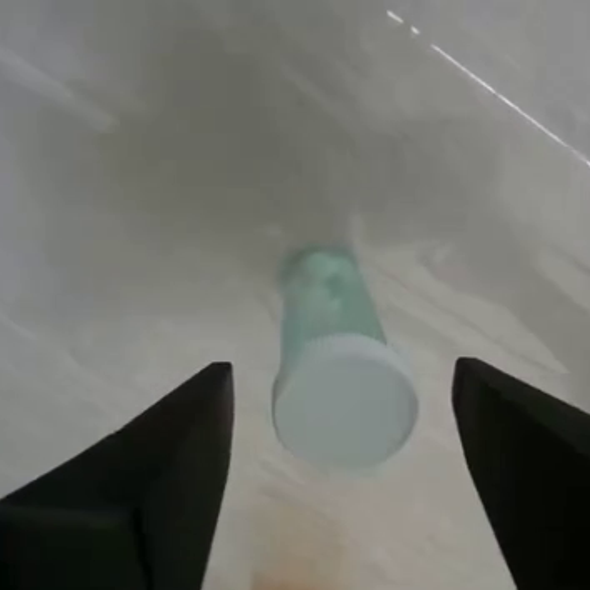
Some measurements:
how far left or right do the fingers have to go to be in line with the teal-green medicine bottle at [337, 370]
0.2 inches left

How much should the hand move up or down, in its own frame, to line up with the teal-green medicine bottle at [337, 370]?
0.5 inches up

